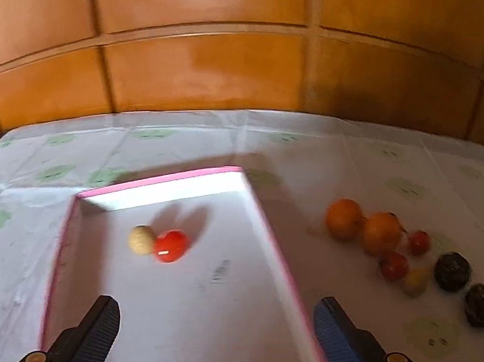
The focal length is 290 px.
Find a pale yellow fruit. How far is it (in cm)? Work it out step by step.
Position in the image: (142, 235)
Opposite edges: (138, 254), (143, 225)
Size in the image = √((143 - 138)² + (254 - 225)²) = 29 px
True size ≈ 2.6 cm
Distance = focal length × true size / size in the image = 290 × 2.6 / 29 = 26.0 cm
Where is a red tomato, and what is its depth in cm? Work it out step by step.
Position in the image: (171, 244)
Opposite edges: (154, 254), (187, 237)
Size in the image = √((187 - 154)² + (254 - 237)²) = 37 px
True size ≈ 3.2 cm
Distance = focal length × true size / size in the image = 290 × 3.2 / 37 = 25.1 cm
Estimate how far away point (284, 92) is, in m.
0.484
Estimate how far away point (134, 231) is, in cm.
25.7
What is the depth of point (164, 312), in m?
0.222
